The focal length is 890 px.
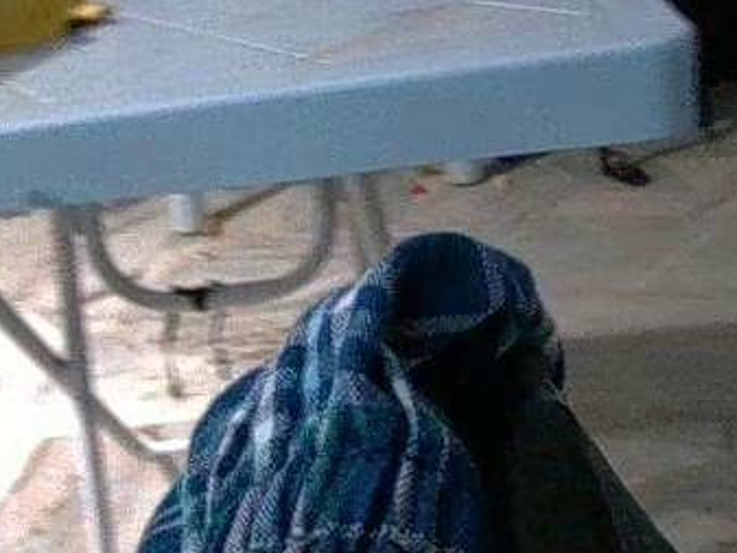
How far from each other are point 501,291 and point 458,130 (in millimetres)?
301

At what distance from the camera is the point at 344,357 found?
0.254ft

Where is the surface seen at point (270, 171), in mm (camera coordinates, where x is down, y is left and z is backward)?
(-46, 44, -402)

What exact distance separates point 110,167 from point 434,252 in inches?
13.30

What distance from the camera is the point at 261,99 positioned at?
15.07 inches

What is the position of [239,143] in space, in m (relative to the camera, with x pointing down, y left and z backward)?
(-0.058, 0.057, -0.395)

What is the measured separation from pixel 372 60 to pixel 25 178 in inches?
6.59

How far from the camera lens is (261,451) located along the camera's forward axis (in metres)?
0.074

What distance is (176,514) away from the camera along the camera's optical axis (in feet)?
0.310

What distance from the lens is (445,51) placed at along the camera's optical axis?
0.390m

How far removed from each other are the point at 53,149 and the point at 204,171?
6.8cm

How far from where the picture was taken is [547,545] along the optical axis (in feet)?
0.219

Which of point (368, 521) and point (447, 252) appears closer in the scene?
point (368, 521)

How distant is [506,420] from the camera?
3.16 inches

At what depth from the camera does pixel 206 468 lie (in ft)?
0.267

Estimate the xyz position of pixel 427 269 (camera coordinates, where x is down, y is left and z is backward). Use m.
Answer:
(-0.001, -0.006, -0.092)

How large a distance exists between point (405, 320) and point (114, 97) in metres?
0.354

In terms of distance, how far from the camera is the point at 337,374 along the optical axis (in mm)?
76

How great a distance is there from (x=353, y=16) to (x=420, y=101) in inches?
4.69
